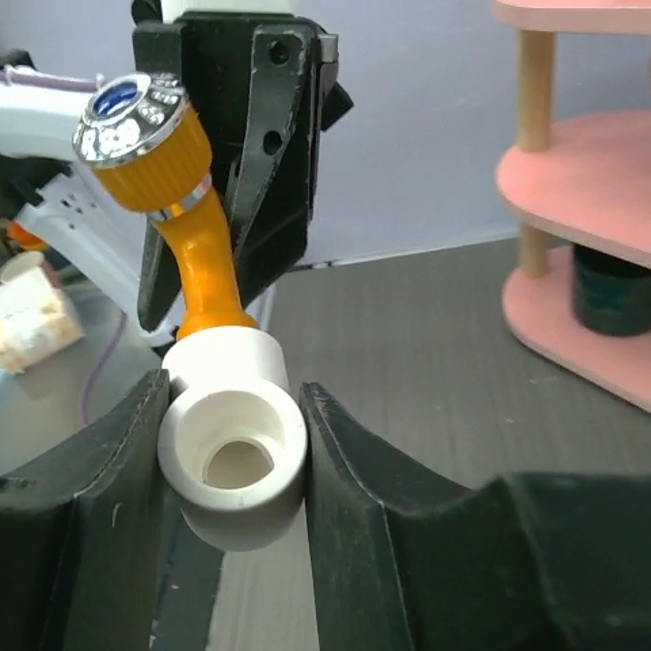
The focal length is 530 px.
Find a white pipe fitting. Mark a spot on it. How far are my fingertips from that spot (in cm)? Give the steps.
Where the fingertips would meet: pixel (237, 389), depth ≈ 14.9 cm
White pipe fitting: pixel (232, 440), depth ≈ 13.2 cm
Forward = object depth - fingertip depth = 13.2 - 14.9 = -1.7 cm
Right of the fingertips ≈ -0.1 cm
Down from the fingertips ≈ 1.1 cm
Distance = √(forward² + right² + down²) = √((-1.7)² + (-0.1)² + 1.1²) = 2.0 cm
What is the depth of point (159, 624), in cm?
50.3
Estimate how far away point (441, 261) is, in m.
0.725
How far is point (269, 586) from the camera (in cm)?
49.8
